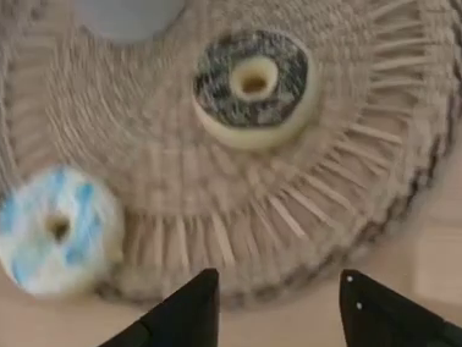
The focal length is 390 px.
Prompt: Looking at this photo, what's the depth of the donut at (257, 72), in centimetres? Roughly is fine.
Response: 25cm

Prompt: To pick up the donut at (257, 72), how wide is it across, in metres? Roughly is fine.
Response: 0.08m

